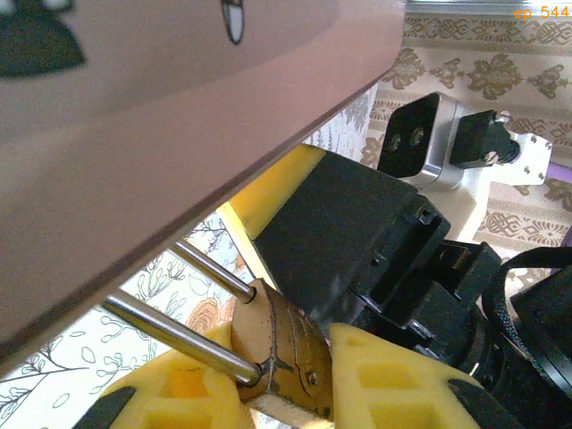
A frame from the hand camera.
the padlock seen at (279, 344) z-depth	7.7 cm
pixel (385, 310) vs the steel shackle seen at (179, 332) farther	Pixel (385, 310)
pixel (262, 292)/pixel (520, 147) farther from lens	Pixel (520, 147)
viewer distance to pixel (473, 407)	5.6 cm
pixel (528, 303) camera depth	15.6 cm
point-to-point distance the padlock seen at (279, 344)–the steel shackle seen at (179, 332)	2.4 cm
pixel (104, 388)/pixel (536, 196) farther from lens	Pixel (536, 196)
